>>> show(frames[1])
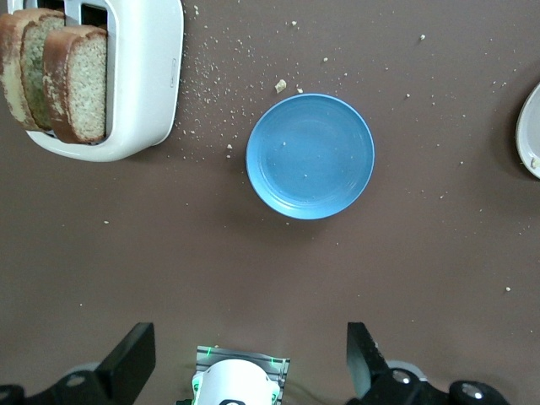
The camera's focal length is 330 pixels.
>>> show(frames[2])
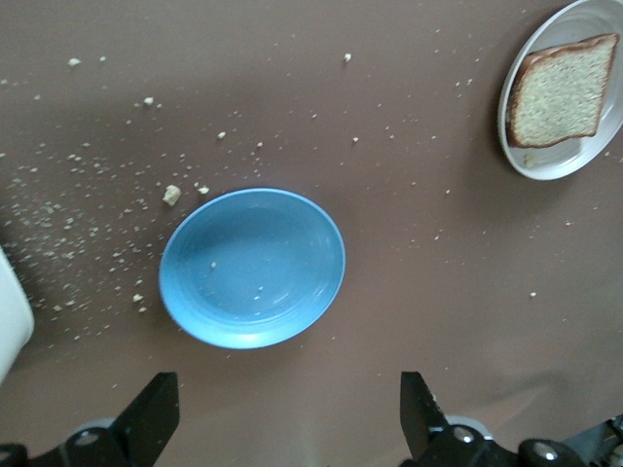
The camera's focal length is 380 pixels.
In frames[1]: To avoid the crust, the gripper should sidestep right.
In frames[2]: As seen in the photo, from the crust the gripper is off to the left.
